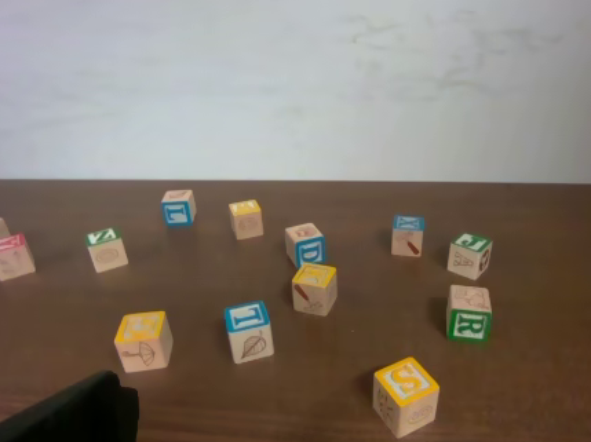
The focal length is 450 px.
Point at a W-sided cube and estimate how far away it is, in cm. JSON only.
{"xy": [247, 321], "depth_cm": 32.0}
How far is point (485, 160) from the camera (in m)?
0.598
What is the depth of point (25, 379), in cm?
31.7
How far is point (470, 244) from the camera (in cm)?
41.2
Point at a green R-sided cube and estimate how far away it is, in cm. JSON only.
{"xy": [467, 318], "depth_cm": 33.6}
